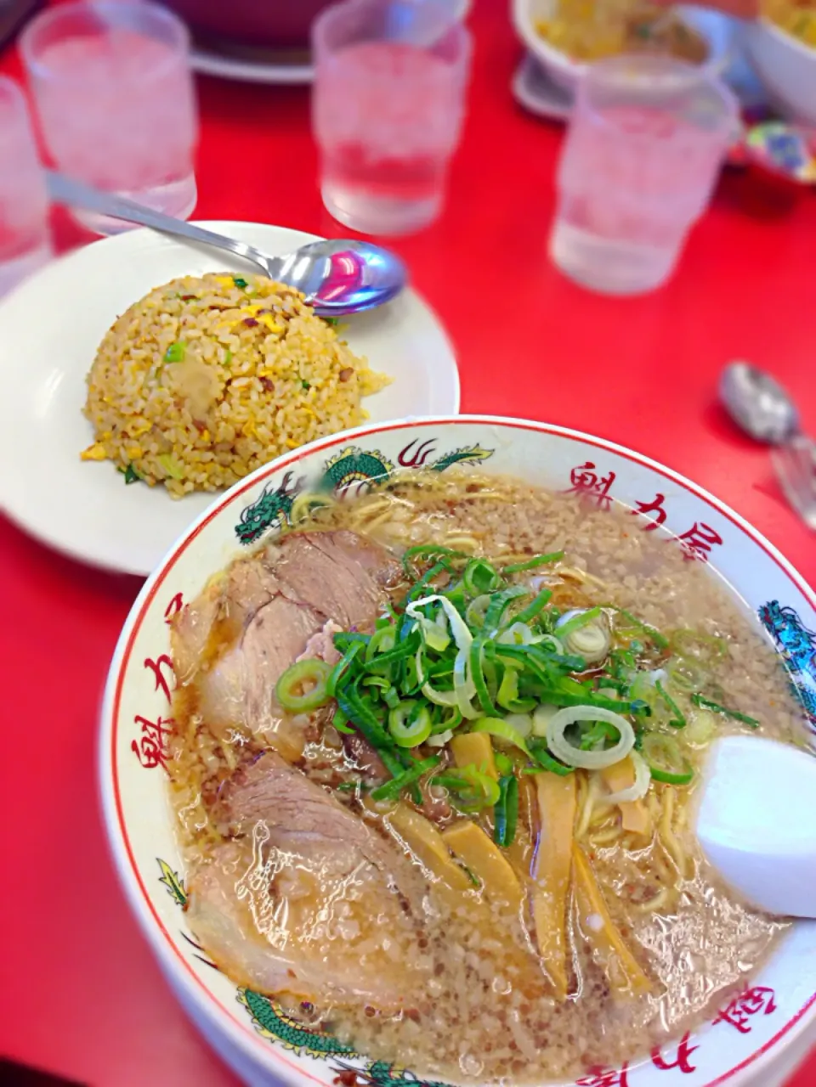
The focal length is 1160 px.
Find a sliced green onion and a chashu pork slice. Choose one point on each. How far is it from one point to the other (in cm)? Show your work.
Sliced green onion: at (589, 757), depth ≈ 35.5 cm
Chashu pork slice: at (309, 898), depth ≈ 34.7 cm
Offset across the image ≈ 9.4 cm
Depth offset = 35.5 − 34.7 = 0.8 cm
Straight-line distance = √(offset across the image² + depth offset²) = √(9.4² + 0.8²) = 9.4 cm
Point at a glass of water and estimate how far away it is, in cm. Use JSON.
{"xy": [639, 171], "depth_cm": 53.5}
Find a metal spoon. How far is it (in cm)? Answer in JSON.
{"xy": [300, 268], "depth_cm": 44.6}
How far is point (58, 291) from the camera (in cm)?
45.3
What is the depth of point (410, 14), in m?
0.482
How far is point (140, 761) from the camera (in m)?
0.344
